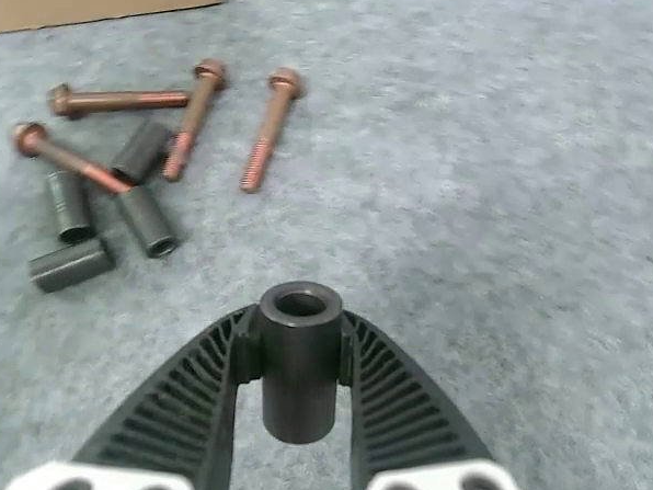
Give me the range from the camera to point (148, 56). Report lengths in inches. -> 12
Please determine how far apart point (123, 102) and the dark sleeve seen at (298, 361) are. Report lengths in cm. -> 22
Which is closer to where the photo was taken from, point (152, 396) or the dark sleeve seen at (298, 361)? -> point (152, 396)
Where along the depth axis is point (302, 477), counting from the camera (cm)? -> 21
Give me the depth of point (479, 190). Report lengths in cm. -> 27
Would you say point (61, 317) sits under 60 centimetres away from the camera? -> Yes
